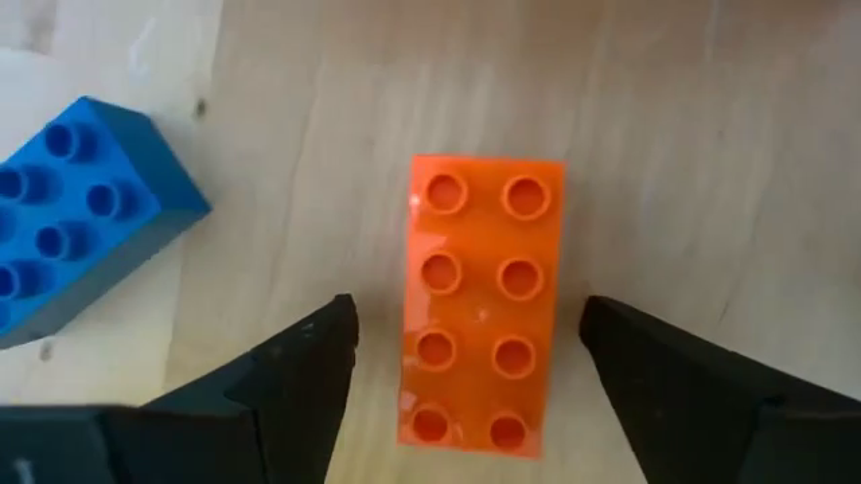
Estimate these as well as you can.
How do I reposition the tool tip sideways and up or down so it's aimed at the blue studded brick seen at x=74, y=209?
Left 0.087 meters, then up 0.032 meters.
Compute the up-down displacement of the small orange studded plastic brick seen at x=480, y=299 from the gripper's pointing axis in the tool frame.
Up 0.018 meters.
